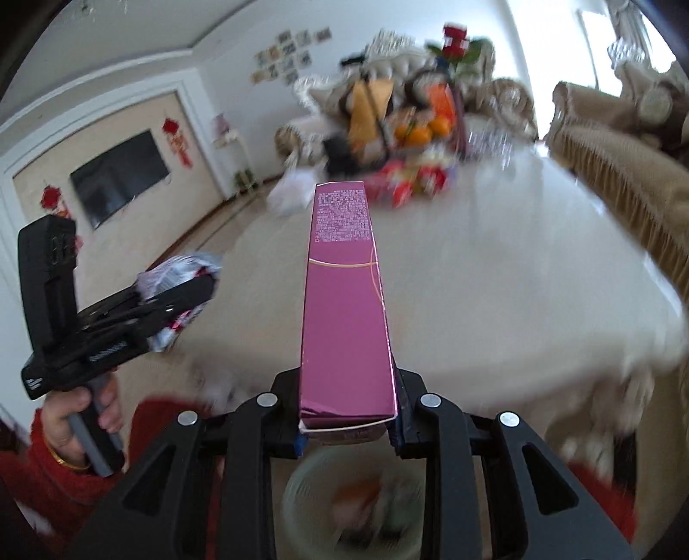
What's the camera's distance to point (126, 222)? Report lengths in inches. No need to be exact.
It's about 83 in away.
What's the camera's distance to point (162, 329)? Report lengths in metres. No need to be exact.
It's 0.14 m away.
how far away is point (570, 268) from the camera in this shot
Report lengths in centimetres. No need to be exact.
Close to 21 cm.
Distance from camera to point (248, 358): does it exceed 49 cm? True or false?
False.
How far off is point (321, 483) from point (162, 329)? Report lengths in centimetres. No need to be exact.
Close to 44 cm.
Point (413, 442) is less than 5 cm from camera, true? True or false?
False.
